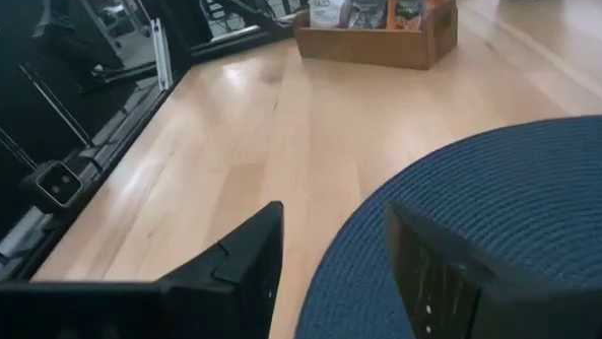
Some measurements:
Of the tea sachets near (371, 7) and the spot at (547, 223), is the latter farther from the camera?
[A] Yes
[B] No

B

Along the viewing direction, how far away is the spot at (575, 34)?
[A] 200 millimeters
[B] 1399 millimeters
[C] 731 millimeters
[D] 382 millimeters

D

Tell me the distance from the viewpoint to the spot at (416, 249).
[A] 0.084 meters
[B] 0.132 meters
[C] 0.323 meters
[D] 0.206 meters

A

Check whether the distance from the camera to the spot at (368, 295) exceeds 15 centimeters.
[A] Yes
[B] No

A

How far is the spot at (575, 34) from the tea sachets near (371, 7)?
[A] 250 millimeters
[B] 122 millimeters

A

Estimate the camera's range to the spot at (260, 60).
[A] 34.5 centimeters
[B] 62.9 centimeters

B

